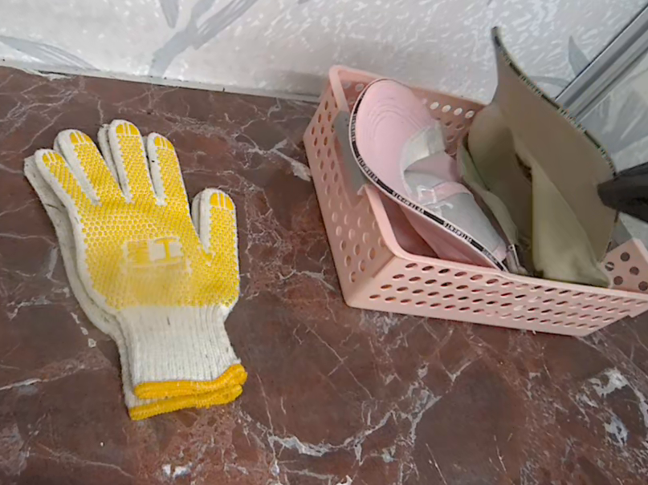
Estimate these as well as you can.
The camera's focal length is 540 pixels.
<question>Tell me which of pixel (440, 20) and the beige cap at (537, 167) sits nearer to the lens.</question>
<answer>the beige cap at (537, 167)</answer>
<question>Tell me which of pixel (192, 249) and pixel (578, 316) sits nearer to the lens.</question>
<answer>pixel (192, 249)</answer>
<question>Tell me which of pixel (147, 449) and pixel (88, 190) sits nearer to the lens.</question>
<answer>pixel (147, 449)</answer>
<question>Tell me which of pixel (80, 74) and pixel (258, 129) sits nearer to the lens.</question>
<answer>pixel (80, 74)</answer>
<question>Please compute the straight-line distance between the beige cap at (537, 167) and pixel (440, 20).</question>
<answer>253 millimeters</answer>
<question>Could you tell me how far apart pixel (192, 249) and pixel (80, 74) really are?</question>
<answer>212 millimeters</answer>
